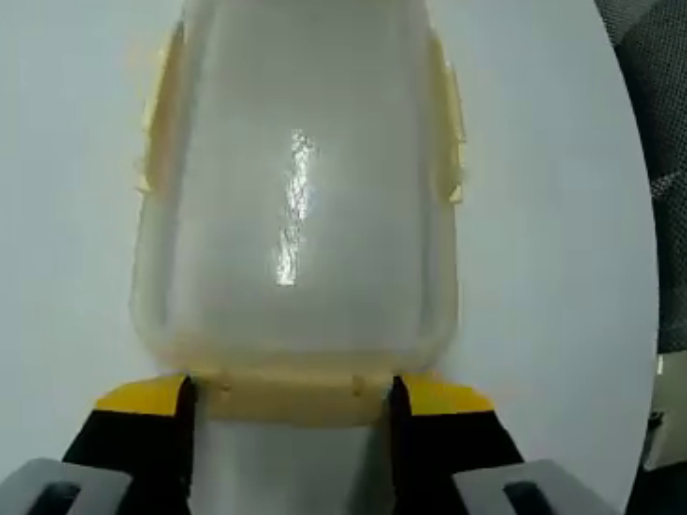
Operator: Taking depth into account, what's the distance between the spot at pixel [294, 399] and the spot at pixel [407, 231]?
Robot: Roughly 0.067 m
Operator: Of the two, the spot at pixel [553, 58] and the spot at pixel [326, 165], which is closest to the camera?
Robot: The spot at pixel [326, 165]
Operator: Find the depth of the spot at pixel [133, 115].
Robot: Roughly 0.140 m
Operator: Judging from the image, how far is the spot at pixel [326, 165] from the spot at pixel [553, 58]?
Robot: Roughly 0.139 m
